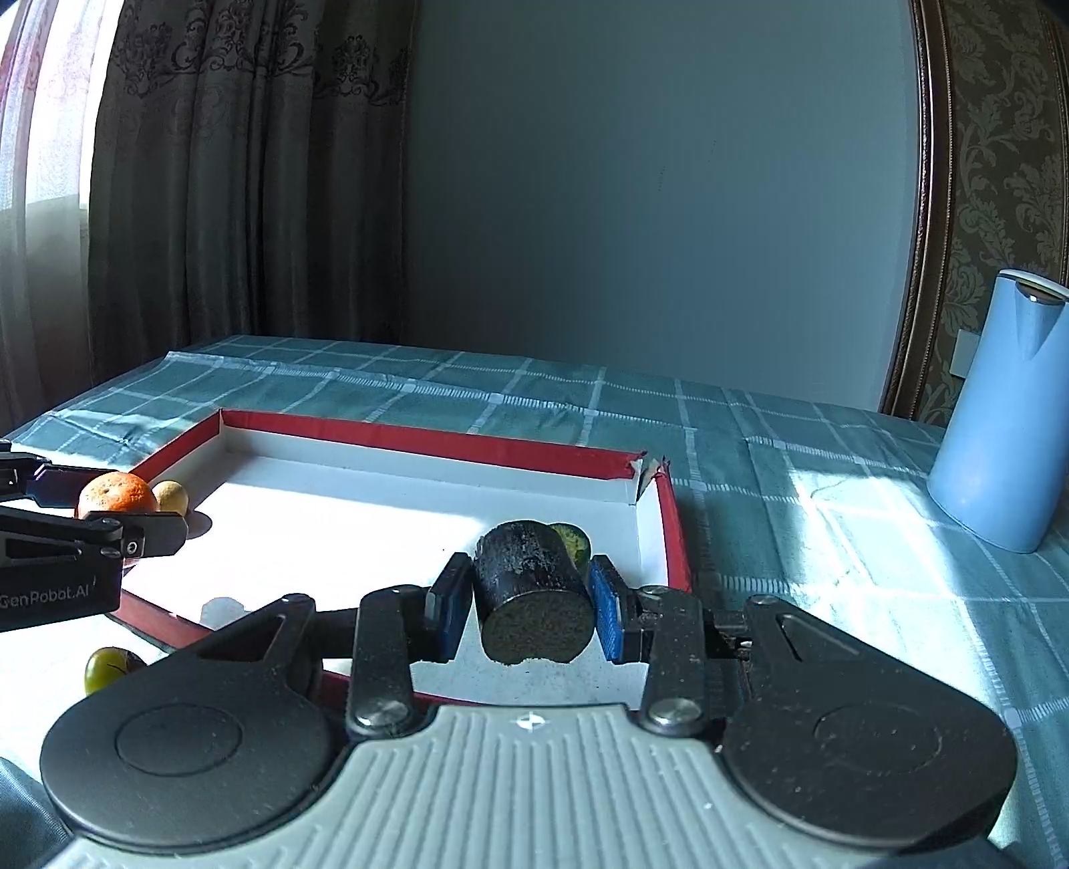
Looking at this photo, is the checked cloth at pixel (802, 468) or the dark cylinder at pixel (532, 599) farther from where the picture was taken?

the checked cloth

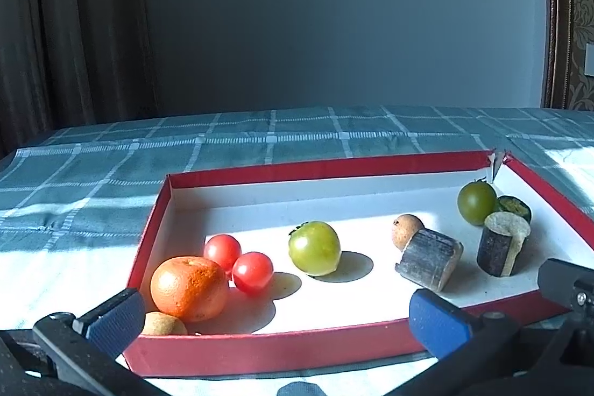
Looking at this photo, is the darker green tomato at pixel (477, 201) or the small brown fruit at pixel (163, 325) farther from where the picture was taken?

the darker green tomato

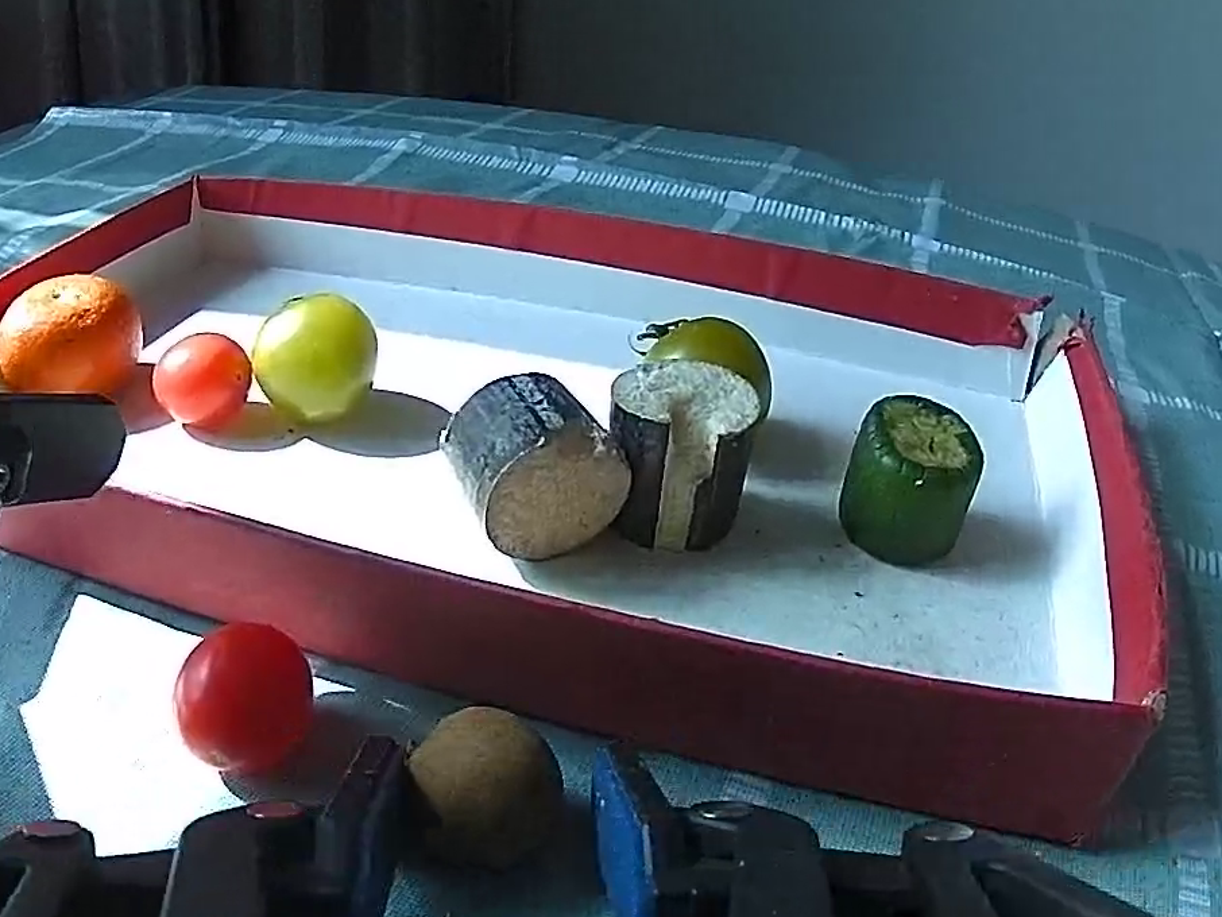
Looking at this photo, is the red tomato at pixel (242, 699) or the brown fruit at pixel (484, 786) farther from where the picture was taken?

the red tomato

